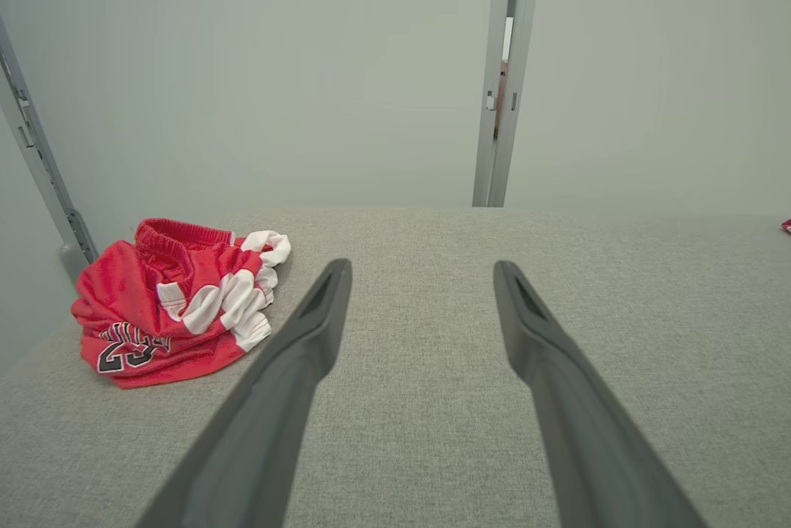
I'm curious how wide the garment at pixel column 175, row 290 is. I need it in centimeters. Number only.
14.8

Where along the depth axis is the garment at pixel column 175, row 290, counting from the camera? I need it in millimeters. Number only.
258

